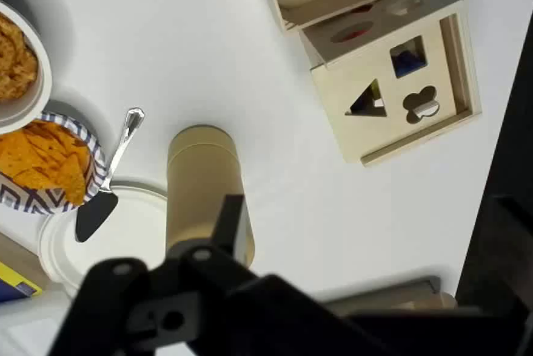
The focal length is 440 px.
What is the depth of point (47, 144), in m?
0.535
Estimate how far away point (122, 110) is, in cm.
55.7
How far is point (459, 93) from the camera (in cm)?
47.8
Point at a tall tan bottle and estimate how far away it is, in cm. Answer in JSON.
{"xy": [203, 163], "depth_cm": 51.5}
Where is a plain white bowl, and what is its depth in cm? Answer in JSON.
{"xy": [6, 116], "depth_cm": 48.1}
